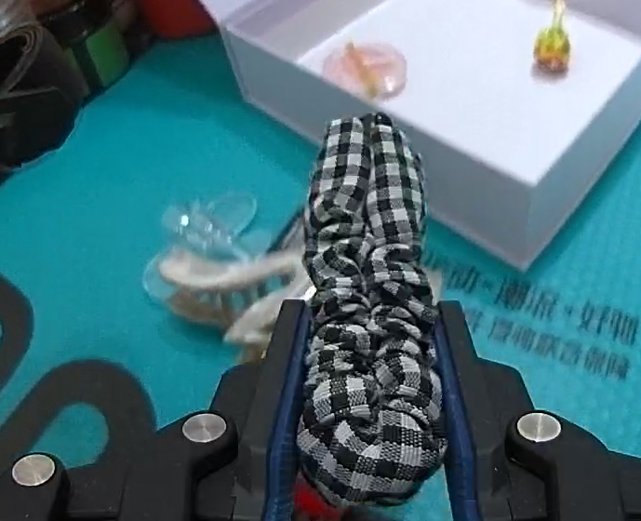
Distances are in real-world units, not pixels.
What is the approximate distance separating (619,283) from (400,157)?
0.557 ft

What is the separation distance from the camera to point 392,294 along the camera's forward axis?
115 mm

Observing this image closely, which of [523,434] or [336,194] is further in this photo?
[336,194]

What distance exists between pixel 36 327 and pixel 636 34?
430 mm

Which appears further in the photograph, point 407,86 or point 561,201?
point 407,86

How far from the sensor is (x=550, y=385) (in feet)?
0.742

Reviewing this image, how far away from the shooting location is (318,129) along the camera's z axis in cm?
32.6

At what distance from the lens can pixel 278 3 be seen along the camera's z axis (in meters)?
0.347

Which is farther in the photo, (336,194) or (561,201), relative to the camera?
(561,201)

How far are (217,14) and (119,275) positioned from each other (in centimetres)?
17.0

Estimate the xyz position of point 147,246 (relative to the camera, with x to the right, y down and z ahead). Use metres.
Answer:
(-0.097, -0.006, 0.312)

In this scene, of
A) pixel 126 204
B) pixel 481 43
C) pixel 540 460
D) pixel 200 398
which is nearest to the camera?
pixel 540 460

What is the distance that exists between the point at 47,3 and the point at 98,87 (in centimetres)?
8.0

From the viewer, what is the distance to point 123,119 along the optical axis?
0.389 meters

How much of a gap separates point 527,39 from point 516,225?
18.7cm

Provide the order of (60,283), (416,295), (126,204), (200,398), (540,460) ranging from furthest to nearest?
(126,204)
(60,283)
(200,398)
(416,295)
(540,460)

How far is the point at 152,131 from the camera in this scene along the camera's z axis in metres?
0.373

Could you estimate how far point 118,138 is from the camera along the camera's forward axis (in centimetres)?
37.6

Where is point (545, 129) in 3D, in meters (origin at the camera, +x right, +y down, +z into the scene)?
(0.130, -0.073, 0.308)

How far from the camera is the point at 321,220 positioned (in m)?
0.131

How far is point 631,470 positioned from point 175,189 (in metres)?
0.303

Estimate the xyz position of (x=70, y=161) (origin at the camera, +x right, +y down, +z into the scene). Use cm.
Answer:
(-17.6, -6.3, 37.0)

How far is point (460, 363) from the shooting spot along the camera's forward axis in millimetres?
99
